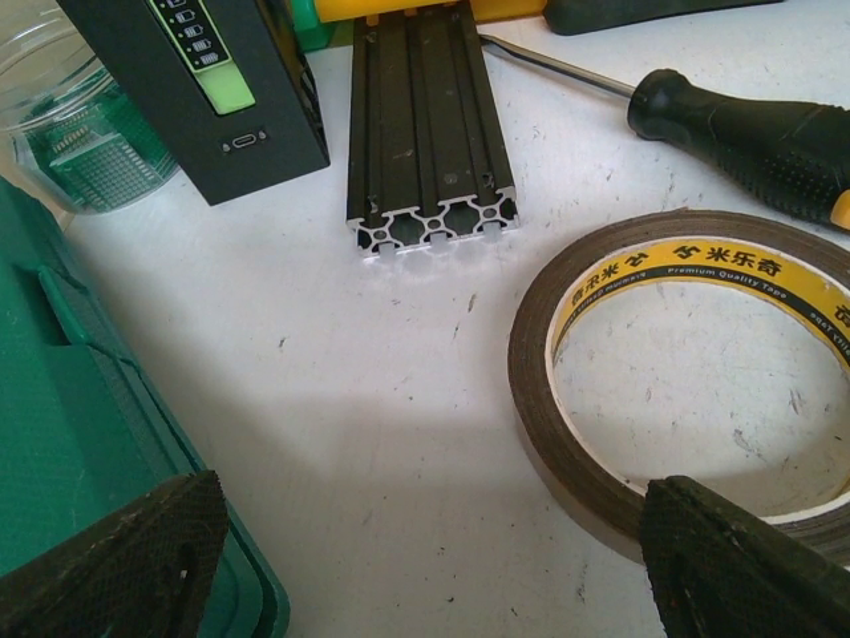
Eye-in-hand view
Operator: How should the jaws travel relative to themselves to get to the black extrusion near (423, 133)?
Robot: Left 0.6 cm, then up 5.2 cm, then forward 14.3 cm
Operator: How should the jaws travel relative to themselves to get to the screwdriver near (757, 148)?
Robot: Right 9.8 cm, then up 5.3 cm, then forward 9.5 cm
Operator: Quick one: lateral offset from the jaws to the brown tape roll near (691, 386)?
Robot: Right 7.1 cm
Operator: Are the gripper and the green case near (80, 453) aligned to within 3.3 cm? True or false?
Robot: False
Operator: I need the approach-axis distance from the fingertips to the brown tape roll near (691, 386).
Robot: 5.1 cm
